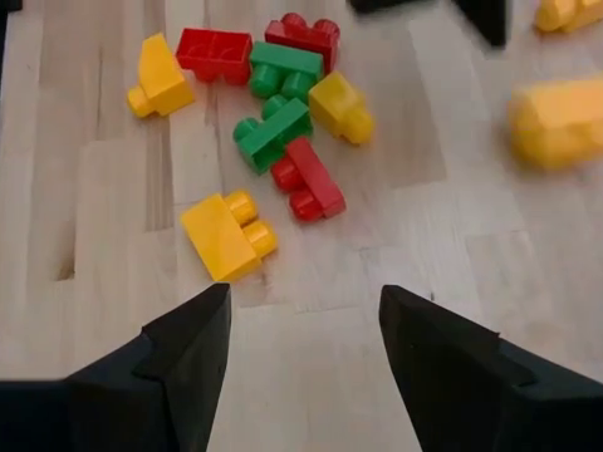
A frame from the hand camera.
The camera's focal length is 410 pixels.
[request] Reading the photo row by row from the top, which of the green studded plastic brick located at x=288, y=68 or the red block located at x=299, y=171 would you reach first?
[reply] The green studded plastic brick
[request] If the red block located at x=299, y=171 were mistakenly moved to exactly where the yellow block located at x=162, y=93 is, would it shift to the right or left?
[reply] Left
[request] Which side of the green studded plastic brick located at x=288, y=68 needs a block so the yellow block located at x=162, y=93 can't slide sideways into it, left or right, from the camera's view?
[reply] Left
